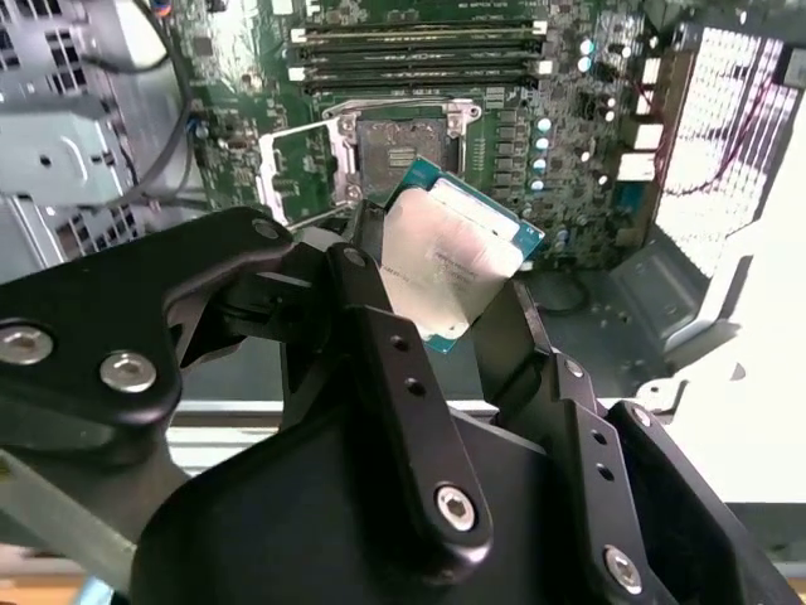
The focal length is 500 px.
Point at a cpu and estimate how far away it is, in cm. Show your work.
Location: (450, 250)
Endpoints: (383, 223), (495, 294)
Size in pixels = √((495 - 383)² + (294 - 223)²) = 133 px
Real size ≈ 4.3 cm
Distance = focal length · real size / size in pixels = 500 · 4.3 / 133 = 16.2 cm
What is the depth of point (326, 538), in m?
0.061
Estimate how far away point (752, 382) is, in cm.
25.5
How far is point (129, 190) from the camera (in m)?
0.282
